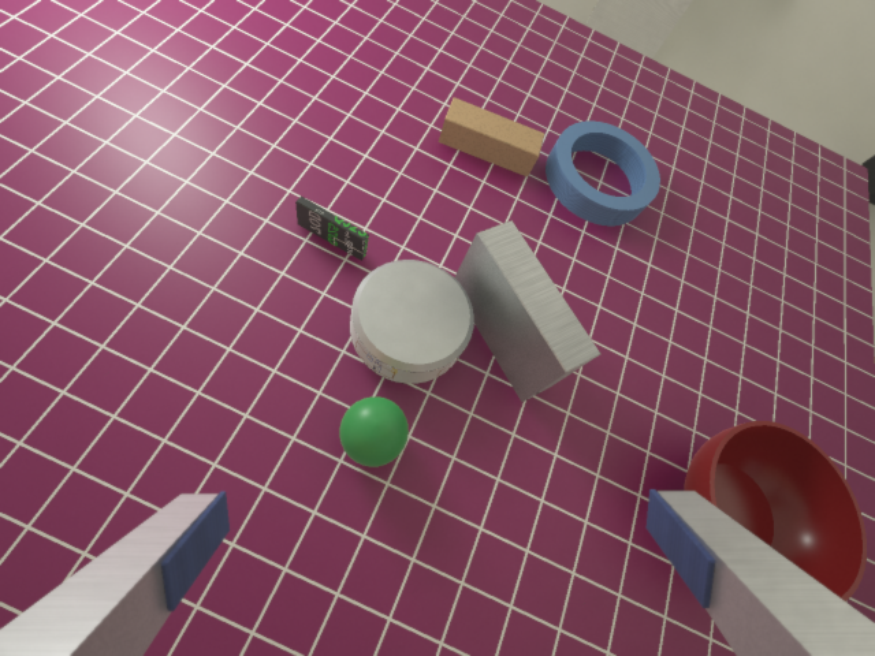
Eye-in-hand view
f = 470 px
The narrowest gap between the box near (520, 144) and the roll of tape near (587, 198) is 0.6 inches.
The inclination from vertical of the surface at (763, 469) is 42°.
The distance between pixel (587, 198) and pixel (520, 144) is 3.0 inches.
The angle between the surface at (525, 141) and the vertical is 89°.
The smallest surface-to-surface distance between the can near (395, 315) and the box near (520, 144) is 5.8 inches.
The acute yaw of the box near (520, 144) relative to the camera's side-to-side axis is 16°.
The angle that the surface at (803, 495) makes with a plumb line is 27°.
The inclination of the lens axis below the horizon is 63°.
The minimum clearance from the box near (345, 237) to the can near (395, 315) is 1.0 inches.
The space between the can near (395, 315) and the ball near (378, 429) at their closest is 0.8 inches.
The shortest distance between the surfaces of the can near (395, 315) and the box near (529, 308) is 0.3 inches.
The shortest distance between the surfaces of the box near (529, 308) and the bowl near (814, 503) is 4.0 inches.
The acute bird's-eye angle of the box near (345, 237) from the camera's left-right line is 27°.
